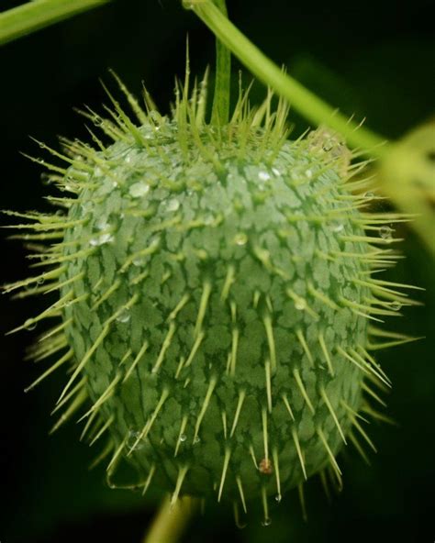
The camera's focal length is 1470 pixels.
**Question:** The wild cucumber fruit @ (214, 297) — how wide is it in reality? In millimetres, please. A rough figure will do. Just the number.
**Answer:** 46

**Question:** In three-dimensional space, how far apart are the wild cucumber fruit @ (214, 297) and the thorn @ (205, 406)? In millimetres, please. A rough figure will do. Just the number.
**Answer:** 11

